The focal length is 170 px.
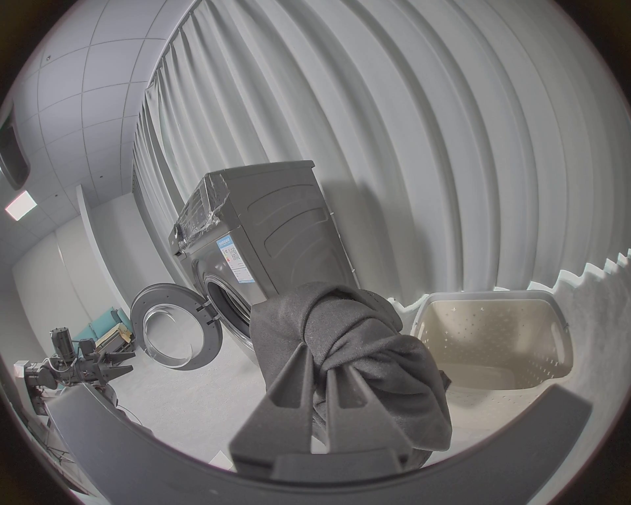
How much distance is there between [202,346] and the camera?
0.64m

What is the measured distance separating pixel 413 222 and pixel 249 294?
735mm

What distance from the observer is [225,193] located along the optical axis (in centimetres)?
29.9

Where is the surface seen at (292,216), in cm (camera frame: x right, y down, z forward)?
(-6.4, -9.6, 45.6)

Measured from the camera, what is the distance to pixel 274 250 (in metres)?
0.39

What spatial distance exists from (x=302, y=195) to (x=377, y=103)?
0.53 meters

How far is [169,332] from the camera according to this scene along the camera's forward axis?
0.58m

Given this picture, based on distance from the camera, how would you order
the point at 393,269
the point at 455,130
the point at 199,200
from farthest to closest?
the point at 393,269 > the point at 455,130 > the point at 199,200

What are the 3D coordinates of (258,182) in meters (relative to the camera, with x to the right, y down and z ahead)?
(-0.137, -0.162, 0.374)

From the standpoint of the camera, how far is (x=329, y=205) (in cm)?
76.5

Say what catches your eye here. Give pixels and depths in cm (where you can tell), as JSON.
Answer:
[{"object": "grey washing machine", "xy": [263, 224], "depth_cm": 37.1}, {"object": "cream laundry basket", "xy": [500, 336]}, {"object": "dark grey garment", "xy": [357, 348]}]

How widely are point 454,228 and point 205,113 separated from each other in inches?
63.47

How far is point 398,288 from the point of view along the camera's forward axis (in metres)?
0.82

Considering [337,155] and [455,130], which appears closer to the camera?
[455,130]

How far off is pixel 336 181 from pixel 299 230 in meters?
0.40

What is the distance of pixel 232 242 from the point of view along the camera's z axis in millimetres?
318

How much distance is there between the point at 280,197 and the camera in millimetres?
427

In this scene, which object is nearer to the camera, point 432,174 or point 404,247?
point 432,174
